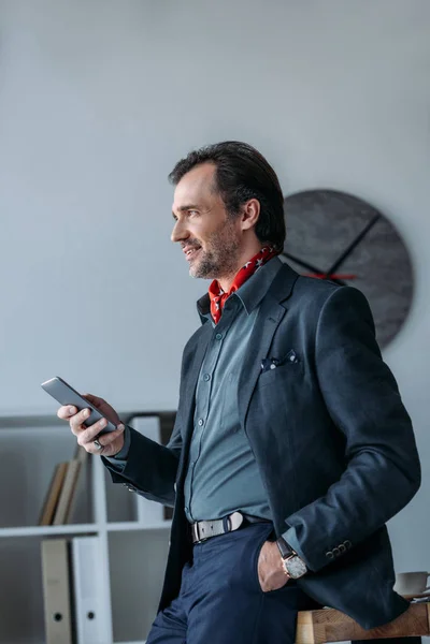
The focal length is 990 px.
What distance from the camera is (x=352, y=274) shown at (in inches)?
148

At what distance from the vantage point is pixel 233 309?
203cm

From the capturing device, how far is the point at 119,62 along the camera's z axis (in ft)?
12.6

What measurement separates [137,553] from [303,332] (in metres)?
1.95

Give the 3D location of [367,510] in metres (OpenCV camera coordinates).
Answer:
(0.26, 0.32, 1.67)

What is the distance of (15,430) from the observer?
3.57 m

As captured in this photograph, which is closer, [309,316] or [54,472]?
[309,316]

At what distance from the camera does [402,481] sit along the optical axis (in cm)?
171

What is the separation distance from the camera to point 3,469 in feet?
11.6

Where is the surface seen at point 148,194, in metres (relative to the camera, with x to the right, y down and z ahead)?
(-0.25, -0.48, 3.78)

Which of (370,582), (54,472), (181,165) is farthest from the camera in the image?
(54,472)

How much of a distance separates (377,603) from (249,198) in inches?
35.7

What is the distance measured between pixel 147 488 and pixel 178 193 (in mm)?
642

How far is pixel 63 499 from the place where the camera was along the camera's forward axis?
128 inches

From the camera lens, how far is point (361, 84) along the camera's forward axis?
3.92 m

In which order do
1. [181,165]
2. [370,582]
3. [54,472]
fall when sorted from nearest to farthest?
[370,582] → [181,165] → [54,472]

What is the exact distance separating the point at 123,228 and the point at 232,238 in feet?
5.50

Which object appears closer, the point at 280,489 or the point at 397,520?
the point at 280,489

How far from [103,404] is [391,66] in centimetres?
236

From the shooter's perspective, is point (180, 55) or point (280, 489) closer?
point (280, 489)

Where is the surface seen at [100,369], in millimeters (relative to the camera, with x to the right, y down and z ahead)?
(-416, 174, 3615)

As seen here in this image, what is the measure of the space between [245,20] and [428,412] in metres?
1.69

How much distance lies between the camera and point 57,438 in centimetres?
357
